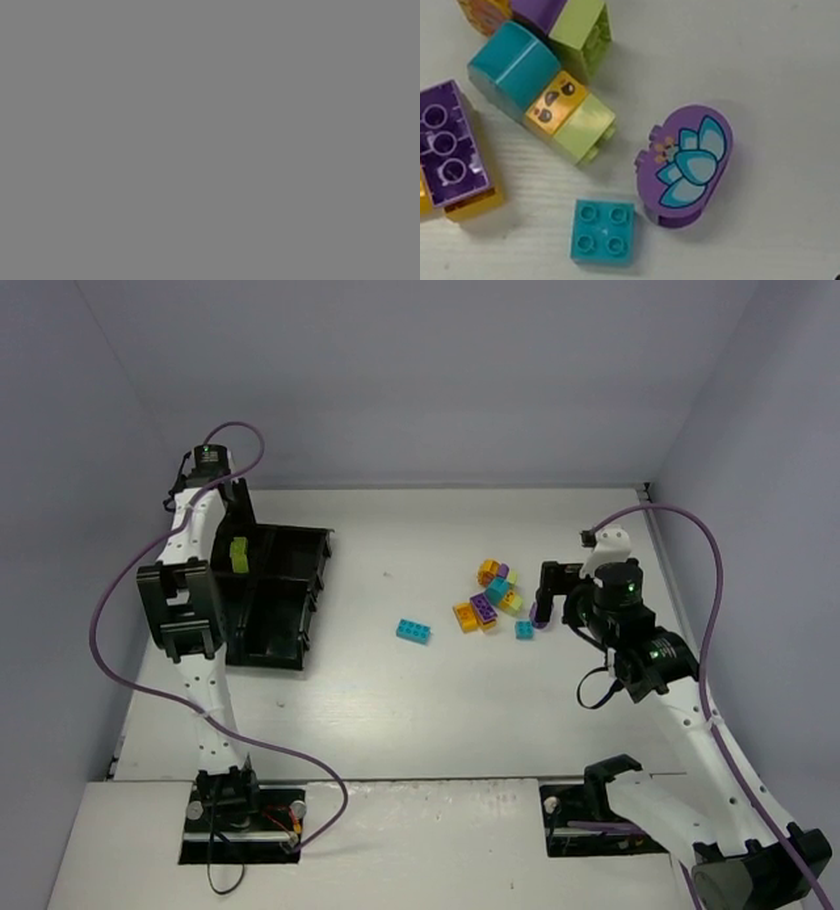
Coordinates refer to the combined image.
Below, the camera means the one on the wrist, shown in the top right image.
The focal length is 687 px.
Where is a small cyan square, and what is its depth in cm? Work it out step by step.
Position in the image: (604, 228)
Opposite edges: (571, 230), (635, 235)
Apparent span = sqrt((635 - 571)^2 + (235 - 230)^2) = 64 px
Real span ≈ 3.4 cm
Distance from the camera = focal length * real span / apparent span = 687 * 3.4 / 64 = 36.5 cm
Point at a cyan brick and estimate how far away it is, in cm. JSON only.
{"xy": [514, 66], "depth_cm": 34.3}
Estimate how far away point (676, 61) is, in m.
0.400
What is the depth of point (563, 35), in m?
0.356
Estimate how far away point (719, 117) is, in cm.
35.8
